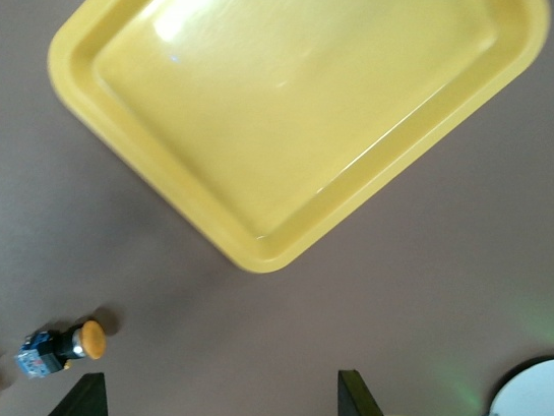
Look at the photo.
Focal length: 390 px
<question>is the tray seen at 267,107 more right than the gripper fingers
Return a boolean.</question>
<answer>True</answer>
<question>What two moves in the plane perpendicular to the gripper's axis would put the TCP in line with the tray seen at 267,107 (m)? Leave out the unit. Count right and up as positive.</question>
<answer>[0.029, 0.149]</answer>
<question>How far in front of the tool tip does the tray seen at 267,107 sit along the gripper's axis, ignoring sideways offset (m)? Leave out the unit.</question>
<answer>0.194</answer>
